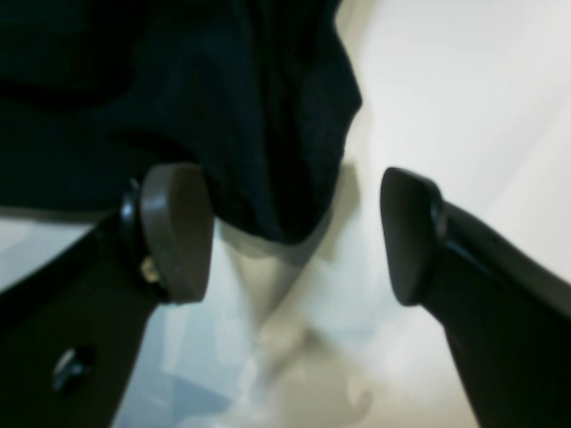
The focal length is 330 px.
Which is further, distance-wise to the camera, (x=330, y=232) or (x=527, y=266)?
(x=330, y=232)

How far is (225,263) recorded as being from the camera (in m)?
0.140

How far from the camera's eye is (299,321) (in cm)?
14.8

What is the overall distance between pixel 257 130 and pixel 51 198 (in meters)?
0.074

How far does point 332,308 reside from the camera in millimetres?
148

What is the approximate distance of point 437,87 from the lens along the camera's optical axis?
133mm

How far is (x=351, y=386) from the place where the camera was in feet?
0.516

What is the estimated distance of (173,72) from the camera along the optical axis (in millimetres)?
113

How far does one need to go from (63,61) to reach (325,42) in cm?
8.7

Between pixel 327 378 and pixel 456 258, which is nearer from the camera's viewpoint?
pixel 456 258

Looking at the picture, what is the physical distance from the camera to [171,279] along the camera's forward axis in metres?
0.080

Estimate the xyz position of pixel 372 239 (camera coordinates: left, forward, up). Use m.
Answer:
(-0.038, 0.143, -0.011)

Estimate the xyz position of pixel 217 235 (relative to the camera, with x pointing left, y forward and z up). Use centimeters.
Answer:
(2.8, 13.7, -0.9)

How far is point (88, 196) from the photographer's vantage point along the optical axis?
0.372 feet

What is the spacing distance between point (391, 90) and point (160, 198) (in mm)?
103

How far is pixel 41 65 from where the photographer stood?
0.351 ft

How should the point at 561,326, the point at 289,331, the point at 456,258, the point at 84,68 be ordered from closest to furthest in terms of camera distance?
the point at 561,326 → the point at 456,258 → the point at 84,68 → the point at 289,331

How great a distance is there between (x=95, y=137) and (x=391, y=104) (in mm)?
112

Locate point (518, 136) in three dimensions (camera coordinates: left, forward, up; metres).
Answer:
(-0.103, 0.140, 0.034)

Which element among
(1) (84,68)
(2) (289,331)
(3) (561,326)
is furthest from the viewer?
(2) (289,331)

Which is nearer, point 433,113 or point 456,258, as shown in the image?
point 456,258

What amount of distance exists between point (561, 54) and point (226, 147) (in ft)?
0.487

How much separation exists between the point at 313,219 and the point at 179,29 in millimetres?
85
